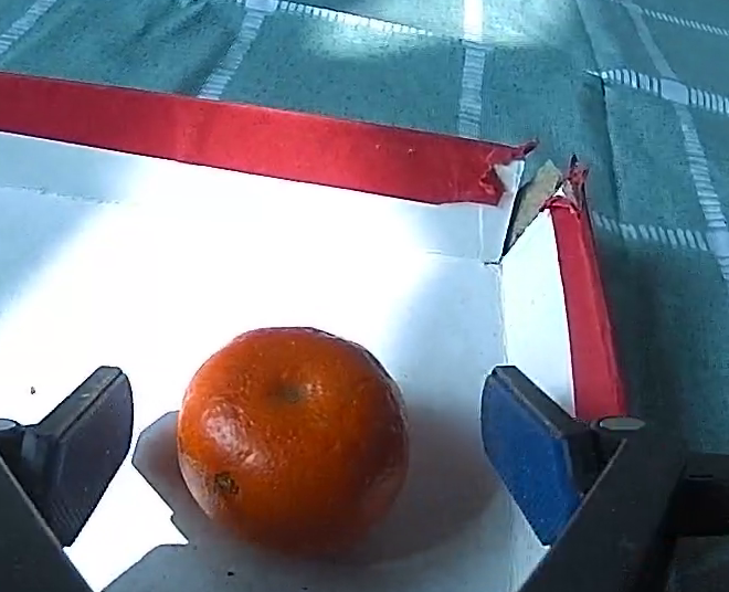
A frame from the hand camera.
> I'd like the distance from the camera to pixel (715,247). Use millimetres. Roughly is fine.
252 mm
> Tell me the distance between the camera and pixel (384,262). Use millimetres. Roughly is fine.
218 mm
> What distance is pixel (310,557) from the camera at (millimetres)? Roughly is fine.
156 mm
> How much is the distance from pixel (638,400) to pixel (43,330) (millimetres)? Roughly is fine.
146 mm
